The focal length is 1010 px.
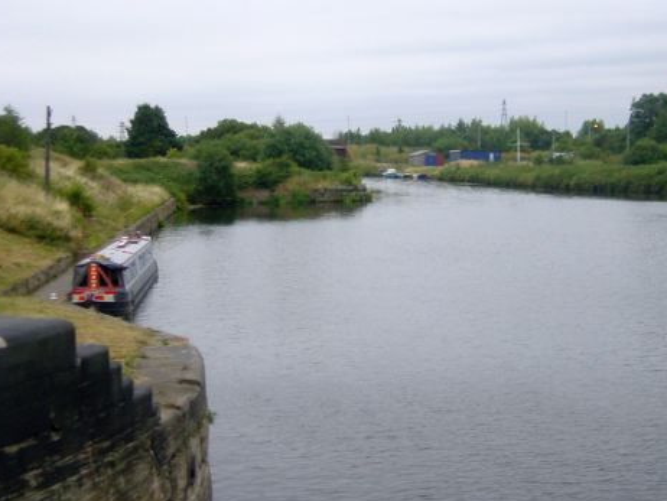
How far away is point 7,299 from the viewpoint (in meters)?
17.9

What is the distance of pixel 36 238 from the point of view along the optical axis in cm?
3397

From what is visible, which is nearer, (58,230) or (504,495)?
(504,495)

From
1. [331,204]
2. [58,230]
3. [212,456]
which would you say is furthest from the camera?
[331,204]

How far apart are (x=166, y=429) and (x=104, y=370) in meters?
1.59

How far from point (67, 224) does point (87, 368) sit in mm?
27525

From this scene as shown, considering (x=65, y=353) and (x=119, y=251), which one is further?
(x=119, y=251)

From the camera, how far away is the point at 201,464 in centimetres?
1277

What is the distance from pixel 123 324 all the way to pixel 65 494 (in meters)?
8.58

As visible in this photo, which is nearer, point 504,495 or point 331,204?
point 504,495

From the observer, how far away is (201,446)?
12694 millimetres

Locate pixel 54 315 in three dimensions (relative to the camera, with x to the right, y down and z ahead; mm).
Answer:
(-4746, 1105, 17317)

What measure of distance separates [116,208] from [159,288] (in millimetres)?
22456

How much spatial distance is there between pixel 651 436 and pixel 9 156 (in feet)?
111

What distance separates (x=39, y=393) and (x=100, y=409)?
95 centimetres

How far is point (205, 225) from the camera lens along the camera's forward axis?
195ft

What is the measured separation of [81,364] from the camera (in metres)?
9.63

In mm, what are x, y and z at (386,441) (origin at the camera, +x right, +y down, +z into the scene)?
(885, 3199, 16869)

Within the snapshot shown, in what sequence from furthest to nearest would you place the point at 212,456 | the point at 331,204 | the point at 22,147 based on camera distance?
the point at 331,204
the point at 22,147
the point at 212,456

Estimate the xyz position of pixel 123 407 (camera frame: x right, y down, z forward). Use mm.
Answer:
(-2133, 1600, 10317)

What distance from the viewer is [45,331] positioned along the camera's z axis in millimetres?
9135

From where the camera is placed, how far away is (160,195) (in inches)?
2715

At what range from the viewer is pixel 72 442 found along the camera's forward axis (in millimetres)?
9507
